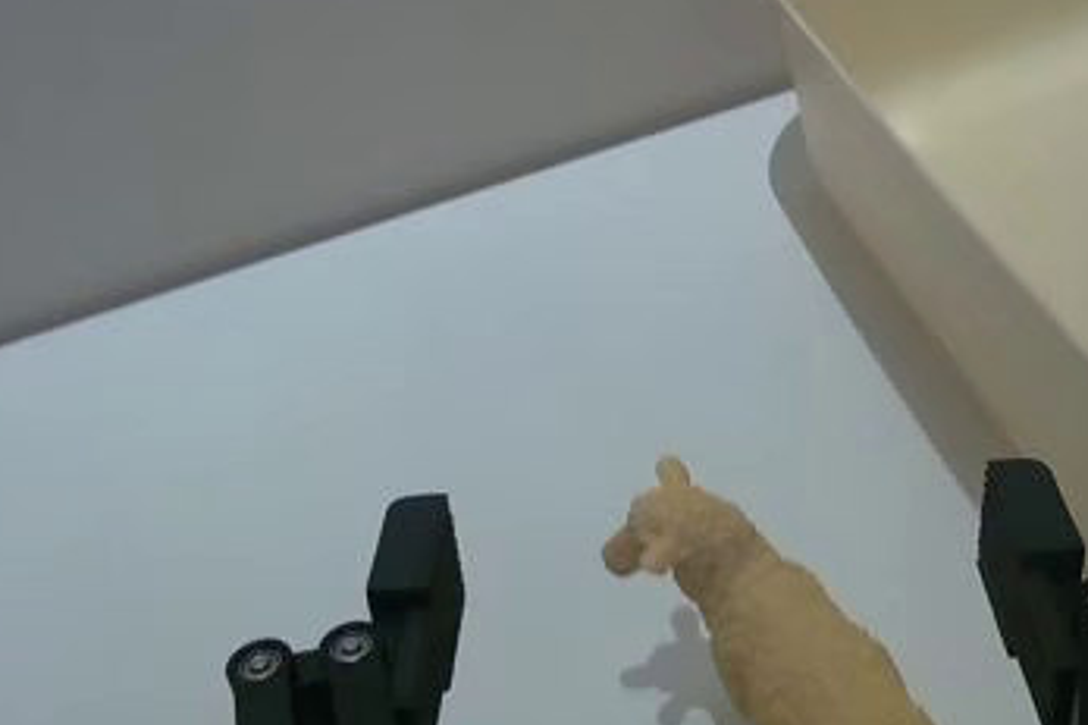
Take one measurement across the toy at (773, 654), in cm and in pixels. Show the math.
True size ≈ 2.5 cm
Edges: (727, 693), (833, 605)
Apparent size = sqrt((833 - 727)^2 + (693 - 605)^2) = 138 px
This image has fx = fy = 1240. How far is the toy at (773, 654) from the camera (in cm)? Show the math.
Depth = focal length * true size / apparent size = 1240 * 2.5 / 138 = 22.5 cm
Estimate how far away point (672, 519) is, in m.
0.23
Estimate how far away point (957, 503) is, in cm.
29.9
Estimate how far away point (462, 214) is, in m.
0.42
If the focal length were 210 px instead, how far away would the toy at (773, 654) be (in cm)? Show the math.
Depth = focal length * true size / apparent size = 210 * 2.5 / 138 = 3.8 cm
